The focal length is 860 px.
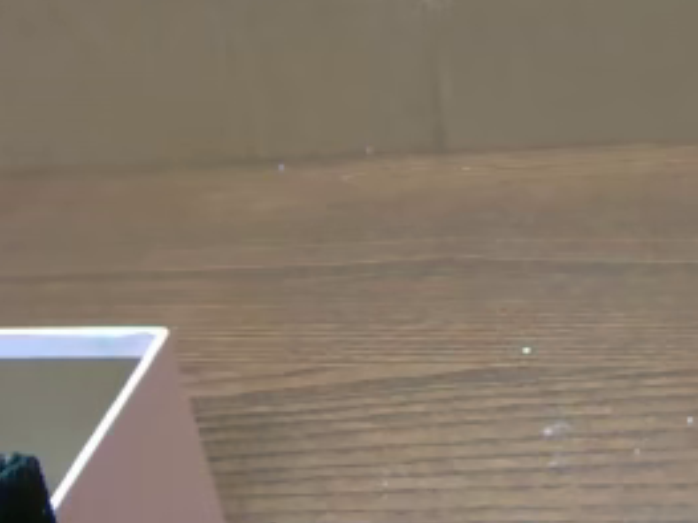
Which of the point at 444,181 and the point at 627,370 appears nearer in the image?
the point at 627,370

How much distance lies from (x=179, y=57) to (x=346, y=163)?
0.145m

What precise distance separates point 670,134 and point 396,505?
1.203ft

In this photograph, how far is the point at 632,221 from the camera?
507 millimetres

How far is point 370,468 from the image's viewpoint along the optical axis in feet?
1.207

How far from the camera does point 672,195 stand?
0.525m

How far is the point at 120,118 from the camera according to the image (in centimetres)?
68.0

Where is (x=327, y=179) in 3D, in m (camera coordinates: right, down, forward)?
(-0.013, -0.060, 0.625)

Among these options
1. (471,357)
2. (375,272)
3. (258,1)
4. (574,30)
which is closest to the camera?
(471,357)

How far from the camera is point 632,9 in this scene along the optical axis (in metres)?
0.547

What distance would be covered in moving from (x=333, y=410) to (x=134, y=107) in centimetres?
36.1

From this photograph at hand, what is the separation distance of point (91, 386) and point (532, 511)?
0.168m

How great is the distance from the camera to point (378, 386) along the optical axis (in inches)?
16.29

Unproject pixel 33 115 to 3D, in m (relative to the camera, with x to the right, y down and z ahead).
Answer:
(-0.244, -0.116, 0.696)

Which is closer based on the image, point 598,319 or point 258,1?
point 598,319

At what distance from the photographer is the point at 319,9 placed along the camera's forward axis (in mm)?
598

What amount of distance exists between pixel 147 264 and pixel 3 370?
0.800 ft

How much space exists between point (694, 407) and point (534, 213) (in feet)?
0.645

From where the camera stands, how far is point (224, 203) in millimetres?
620

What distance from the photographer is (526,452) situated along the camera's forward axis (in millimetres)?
360

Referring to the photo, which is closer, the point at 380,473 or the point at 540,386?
the point at 380,473

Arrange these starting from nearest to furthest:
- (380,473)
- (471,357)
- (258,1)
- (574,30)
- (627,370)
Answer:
(380,473), (627,370), (471,357), (574,30), (258,1)

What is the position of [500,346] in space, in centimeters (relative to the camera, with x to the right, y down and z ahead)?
(7.5, 4.1, 42.4)
